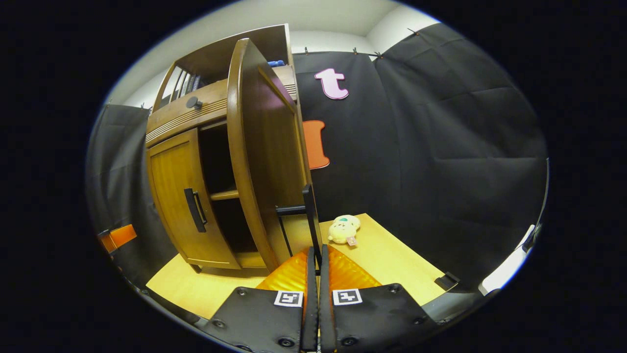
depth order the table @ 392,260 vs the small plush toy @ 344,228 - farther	The small plush toy.
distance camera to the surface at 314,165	40.3 inches.
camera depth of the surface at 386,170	38.9 inches.
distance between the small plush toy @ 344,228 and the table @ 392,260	12.0 inches.
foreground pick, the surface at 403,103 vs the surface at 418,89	The surface at 418,89.
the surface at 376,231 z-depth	29.2 inches.
